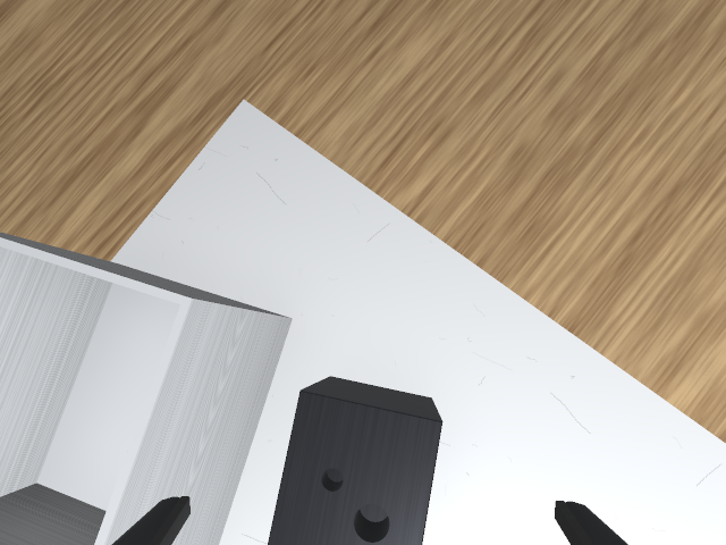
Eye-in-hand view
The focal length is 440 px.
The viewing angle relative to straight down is 10°.
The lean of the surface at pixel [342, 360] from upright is 90°.
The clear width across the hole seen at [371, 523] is 0.015 m.
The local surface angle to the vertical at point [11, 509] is 0°.
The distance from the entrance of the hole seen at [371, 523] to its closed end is 0.021 m.
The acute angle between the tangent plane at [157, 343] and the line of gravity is 90°.
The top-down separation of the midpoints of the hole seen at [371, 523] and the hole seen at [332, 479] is 0.023 m.
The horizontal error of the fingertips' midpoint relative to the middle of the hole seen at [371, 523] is 0.035 m.
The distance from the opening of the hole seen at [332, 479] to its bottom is 0.012 m.
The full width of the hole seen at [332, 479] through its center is 0.009 m.
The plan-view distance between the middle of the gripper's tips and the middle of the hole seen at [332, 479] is 0.029 m.
